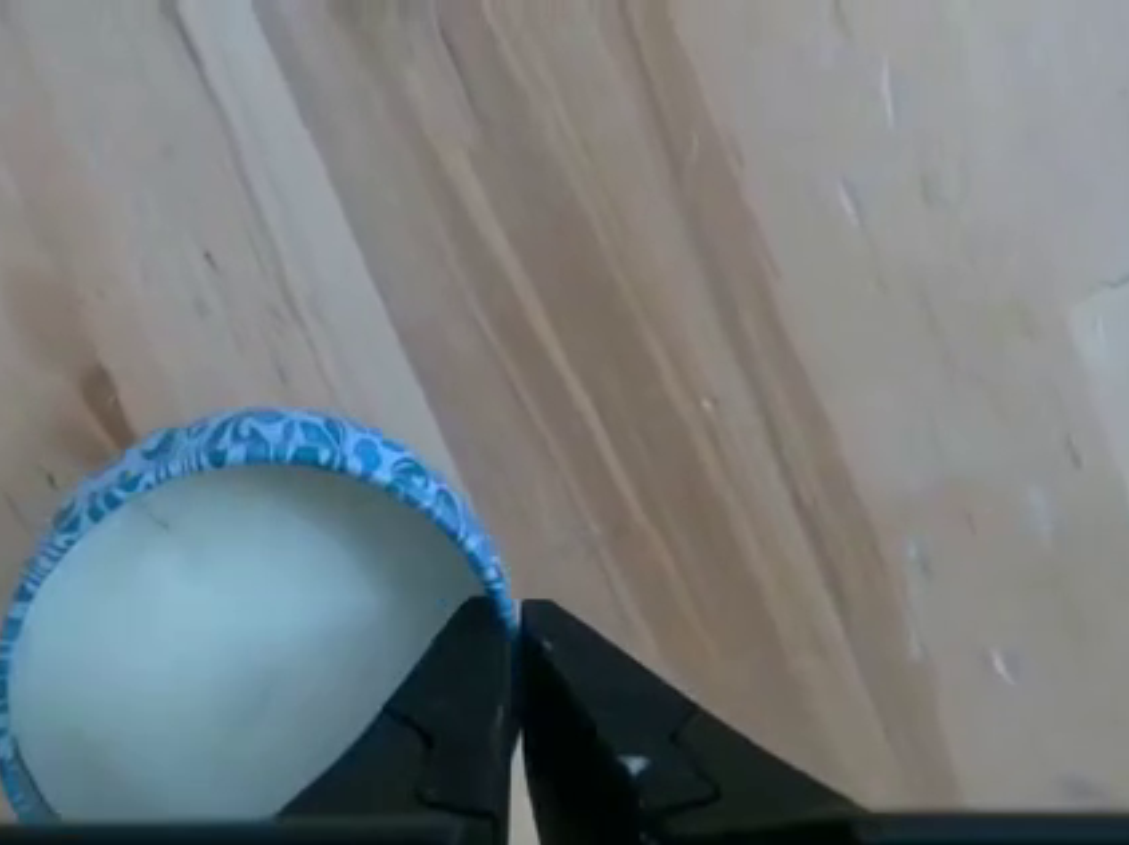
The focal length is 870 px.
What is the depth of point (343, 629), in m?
0.11
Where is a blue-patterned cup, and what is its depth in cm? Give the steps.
Location: (268, 530)
Endpoints: (2, 780), (417, 464)
Size in pixels = sqrt((417 - 2)**2 + (780 - 464)**2) = 522 px
True size ~ 6.3 cm
Distance = focal length * true size / size in pixels = 870 * 6.3 / 522 = 10.5 cm
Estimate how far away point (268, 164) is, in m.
0.13
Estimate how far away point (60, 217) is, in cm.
13.3
